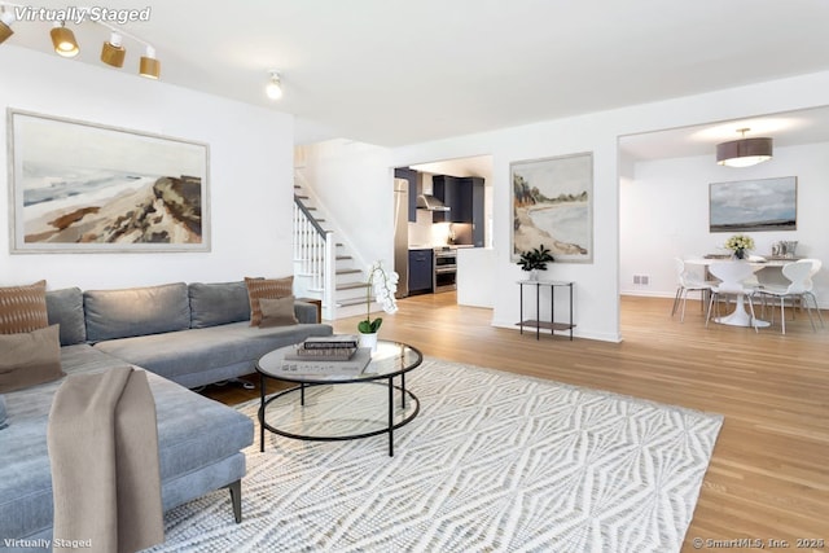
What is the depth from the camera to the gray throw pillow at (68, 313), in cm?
312.9
